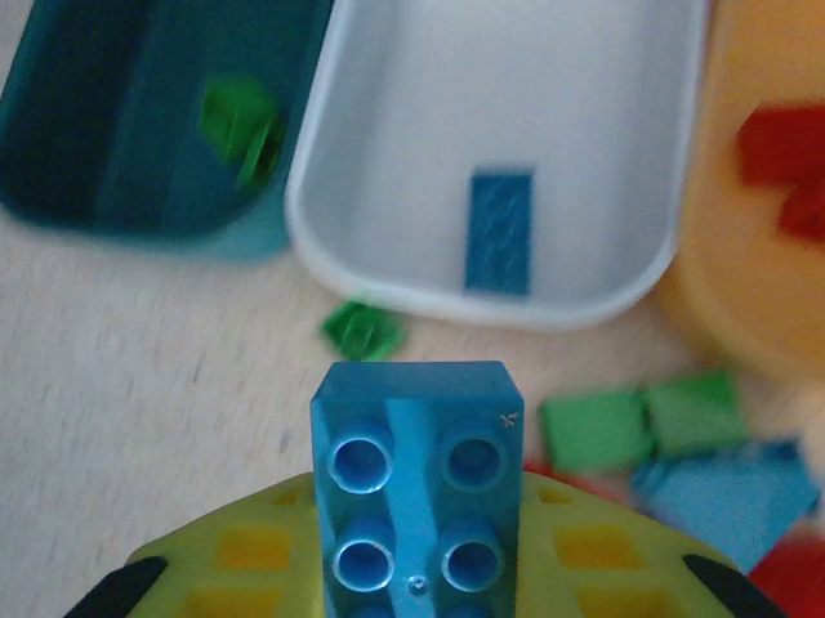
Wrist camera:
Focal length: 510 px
### I'm curious how wide the green brick at <597, 431> is.
(A) 2.4cm
(B) 4.2cm
(C) 1.3cm
B

### Which sits closer to the camera, the blue lego at <419, 440> or the green brick at <597, 431>, in this frame?
(A) the blue lego
(B) the green brick
A

### Now find how far the blue brick at <737, 501> is from the blue lego at <419, 440>.
(A) 35.9cm
(B) 78.7cm
(C) 16.4cm
C

### Figure out whether the blue brick at <737, 501> or the white tray is nearer the camera.
(A) the blue brick
(B) the white tray
A

